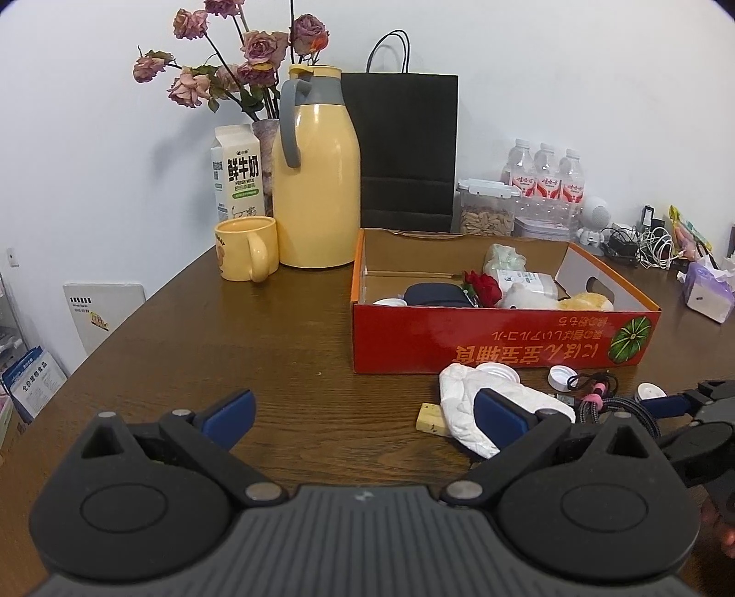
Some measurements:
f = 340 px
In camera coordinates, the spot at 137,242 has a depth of 79 centimeters.
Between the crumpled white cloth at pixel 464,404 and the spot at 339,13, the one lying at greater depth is the spot at 339,13.
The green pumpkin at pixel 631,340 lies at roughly 28 centimeters from the camera.
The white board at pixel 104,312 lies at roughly 90 centimeters from the camera.
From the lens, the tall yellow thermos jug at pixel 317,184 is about 47 centimeters away.
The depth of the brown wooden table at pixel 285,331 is 37 centimeters.
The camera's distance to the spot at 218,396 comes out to 27 centimeters.
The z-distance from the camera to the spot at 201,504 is 5 centimeters.
